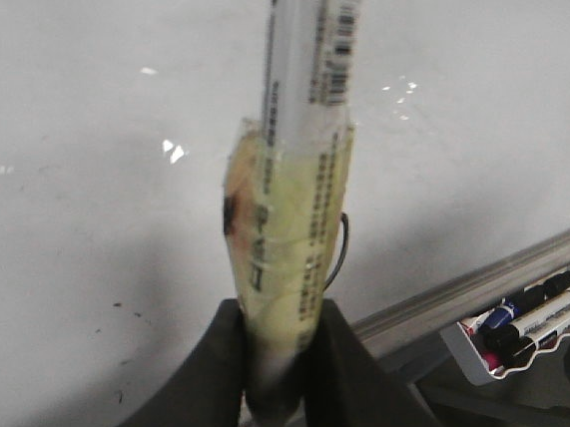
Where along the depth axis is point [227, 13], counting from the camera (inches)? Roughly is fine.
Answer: 6 in.
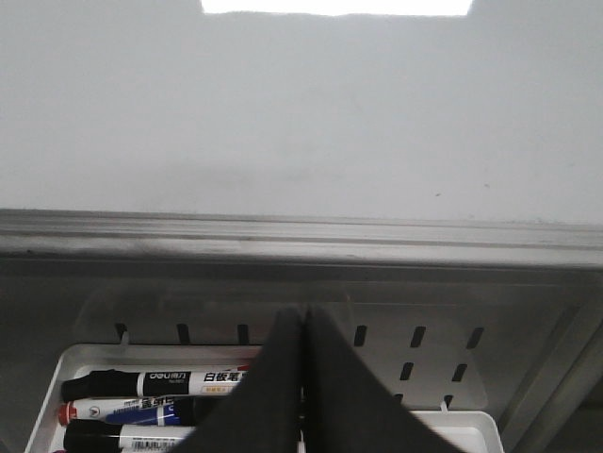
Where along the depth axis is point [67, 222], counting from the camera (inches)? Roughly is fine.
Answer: 8 in.
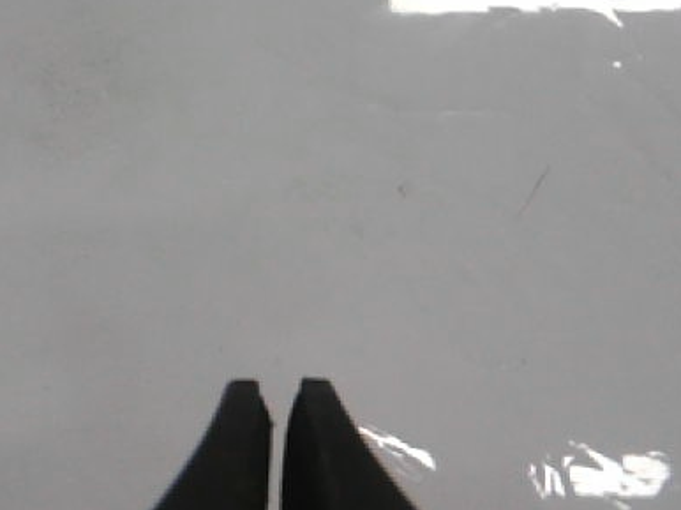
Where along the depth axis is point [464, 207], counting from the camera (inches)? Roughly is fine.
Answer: 10 in.
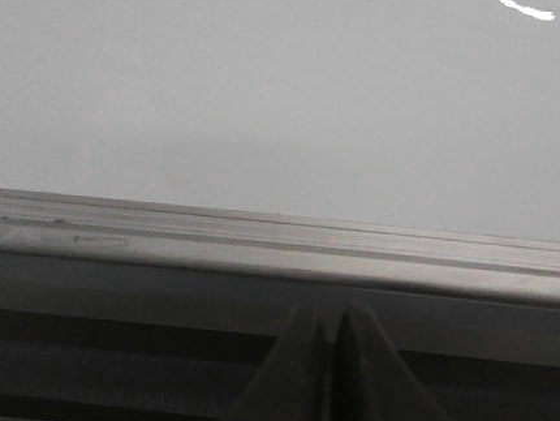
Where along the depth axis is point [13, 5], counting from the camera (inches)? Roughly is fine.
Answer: 9 in.
